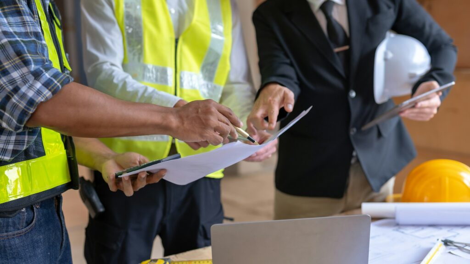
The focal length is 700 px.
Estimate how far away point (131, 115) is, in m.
1.291
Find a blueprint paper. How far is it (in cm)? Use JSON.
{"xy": [209, 159], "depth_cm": 142.4}
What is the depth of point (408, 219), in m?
1.691
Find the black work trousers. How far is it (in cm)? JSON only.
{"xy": [152, 220], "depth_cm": 175.9}
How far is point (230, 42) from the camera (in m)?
1.865
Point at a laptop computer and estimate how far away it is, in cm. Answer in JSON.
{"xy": [293, 242], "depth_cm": 133.7}
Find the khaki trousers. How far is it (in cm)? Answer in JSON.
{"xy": [331, 204], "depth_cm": 205.3}
